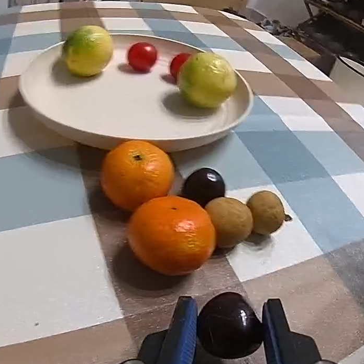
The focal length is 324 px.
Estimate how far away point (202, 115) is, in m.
0.261
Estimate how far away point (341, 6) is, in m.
1.342
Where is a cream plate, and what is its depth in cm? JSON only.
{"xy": [134, 116], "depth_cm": 23.5}
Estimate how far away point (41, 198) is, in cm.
16.6
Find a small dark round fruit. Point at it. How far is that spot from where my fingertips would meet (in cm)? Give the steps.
Where the fingertips would meet: at (228, 307), depth ≈ 13.1 cm
Small dark round fruit: at (231, 333), depth ≈ 11.6 cm
Ahead = object depth - fingertip depth = 11.6 - 13.1 = -1.5 cm
Right of the fingertips ≈ 0.1 cm
Down from the fingertips ≈ 0.6 cm
Total distance = √(ahead² + right² + down²) = √((-1.5)² + 0.1² + 0.6²) = 1.6 cm
